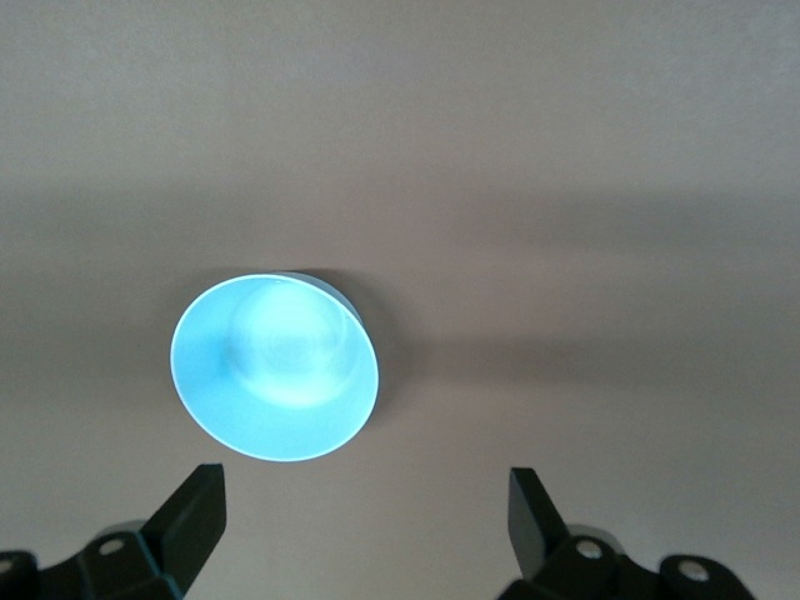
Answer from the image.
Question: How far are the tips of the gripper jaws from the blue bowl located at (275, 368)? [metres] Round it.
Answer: 0.17

